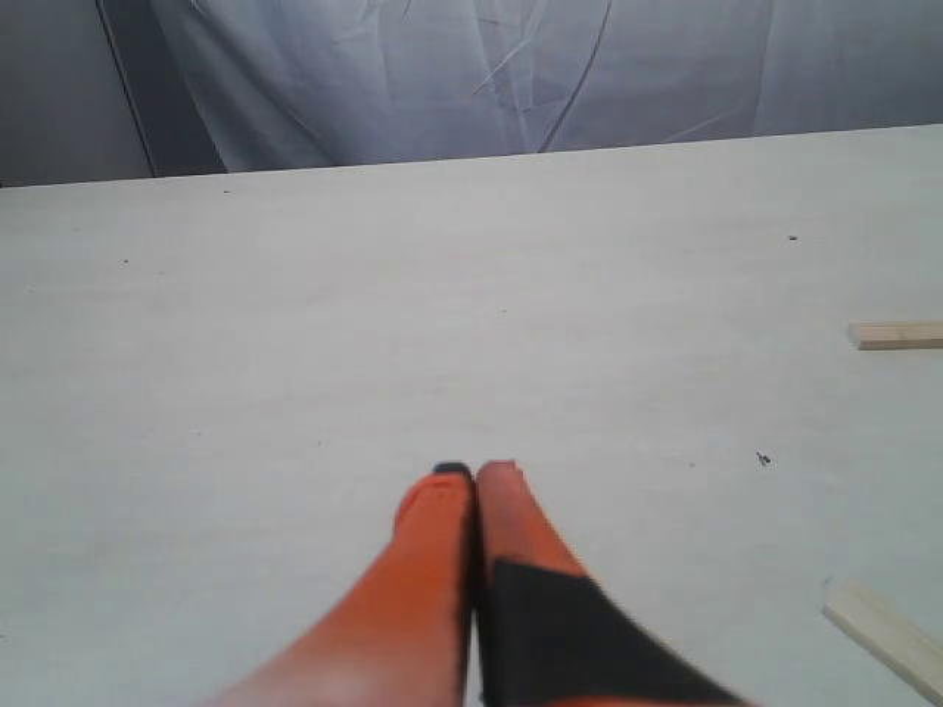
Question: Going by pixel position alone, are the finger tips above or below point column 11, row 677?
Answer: above

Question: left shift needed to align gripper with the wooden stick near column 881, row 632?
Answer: no

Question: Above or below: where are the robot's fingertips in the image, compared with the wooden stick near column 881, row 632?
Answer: above

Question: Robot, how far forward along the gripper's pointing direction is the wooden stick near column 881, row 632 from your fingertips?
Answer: 4.5 inches

